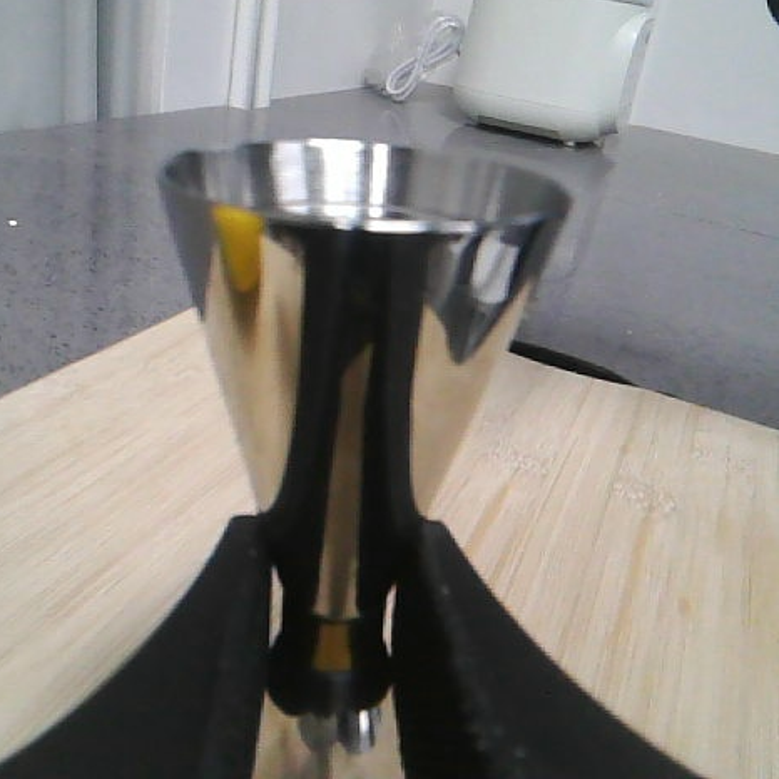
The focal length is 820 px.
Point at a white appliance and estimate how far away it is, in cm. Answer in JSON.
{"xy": [550, 44], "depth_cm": 93.7}
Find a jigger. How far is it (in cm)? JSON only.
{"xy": [361, 273], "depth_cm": 7.3}
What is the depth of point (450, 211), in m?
0.11
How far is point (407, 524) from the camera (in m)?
0.10
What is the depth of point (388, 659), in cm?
10.7
